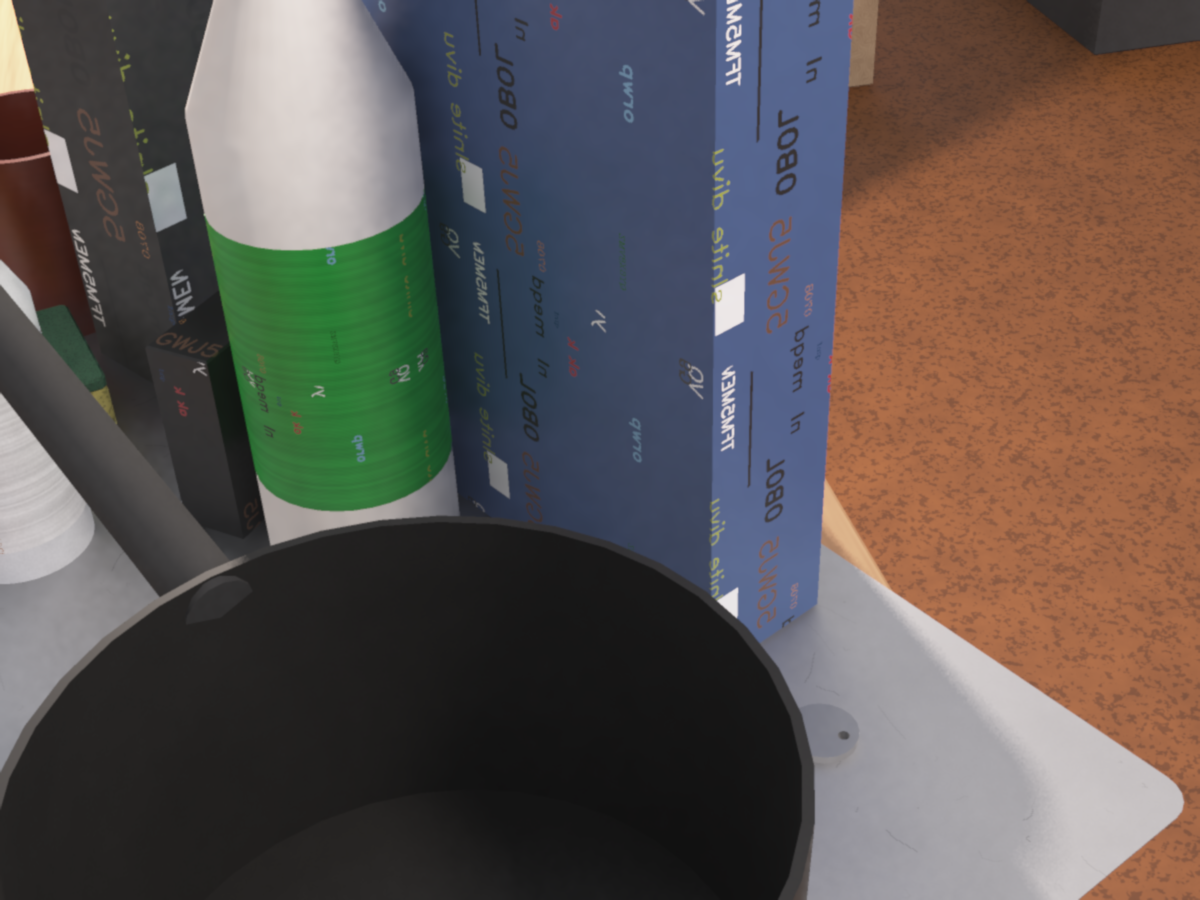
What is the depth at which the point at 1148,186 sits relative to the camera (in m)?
2.52

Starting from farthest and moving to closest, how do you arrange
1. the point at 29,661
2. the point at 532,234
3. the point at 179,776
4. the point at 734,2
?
1. the point at 29,661
2. the point at 532,234
3. the point at 179,776
4. the point at 734,2

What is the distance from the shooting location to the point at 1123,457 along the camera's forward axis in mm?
1967

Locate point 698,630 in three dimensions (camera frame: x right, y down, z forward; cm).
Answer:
(2.7, 5.0, 45.3)

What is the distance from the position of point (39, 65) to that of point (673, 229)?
33.0 centimetres

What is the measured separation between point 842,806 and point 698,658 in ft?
0.35

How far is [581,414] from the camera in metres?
0.57

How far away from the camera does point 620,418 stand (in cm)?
55.6

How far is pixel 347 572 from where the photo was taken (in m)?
0.48

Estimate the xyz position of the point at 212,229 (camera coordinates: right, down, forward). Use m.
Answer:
(-0.131, -0.075, 0.553)

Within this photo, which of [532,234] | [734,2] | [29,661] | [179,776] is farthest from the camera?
[29,661]

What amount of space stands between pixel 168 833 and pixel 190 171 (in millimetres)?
305

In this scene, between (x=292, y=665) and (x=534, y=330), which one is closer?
(x=292, y=665)

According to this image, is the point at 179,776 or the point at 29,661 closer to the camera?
the point at 179,776

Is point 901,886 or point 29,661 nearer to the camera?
point 901,886

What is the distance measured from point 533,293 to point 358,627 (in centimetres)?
13.9

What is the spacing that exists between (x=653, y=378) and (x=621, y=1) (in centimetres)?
12.4

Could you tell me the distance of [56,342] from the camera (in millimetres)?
711

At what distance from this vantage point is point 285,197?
1.727 ft

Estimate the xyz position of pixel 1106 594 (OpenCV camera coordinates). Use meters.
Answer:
(0.550, 0.157, 1.771)

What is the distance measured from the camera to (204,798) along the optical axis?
0.49m

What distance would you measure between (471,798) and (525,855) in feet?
0.10

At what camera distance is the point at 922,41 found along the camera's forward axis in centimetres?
300.2
